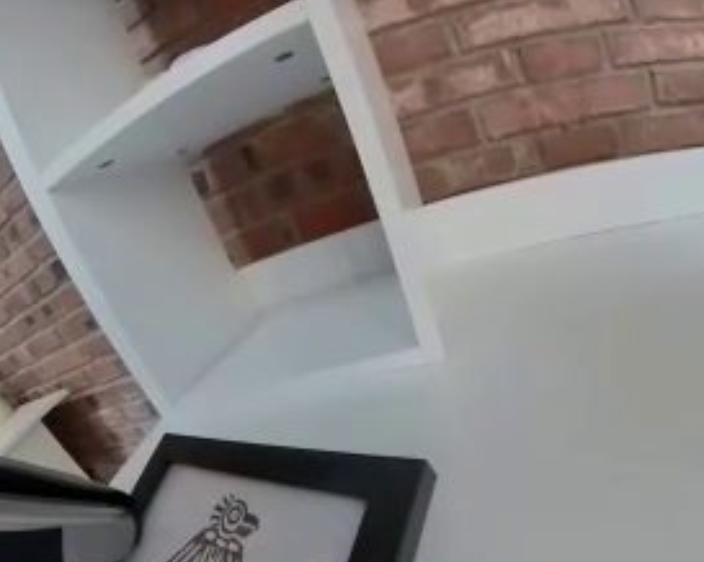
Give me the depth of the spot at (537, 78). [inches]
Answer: 18.8 inches
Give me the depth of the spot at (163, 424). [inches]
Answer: 13.6 inches
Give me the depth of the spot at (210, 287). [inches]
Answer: 19.0 inches
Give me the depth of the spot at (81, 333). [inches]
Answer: 29.8 inches
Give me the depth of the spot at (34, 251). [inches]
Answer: 27.6 inches
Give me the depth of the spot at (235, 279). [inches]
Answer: 21.4 inches
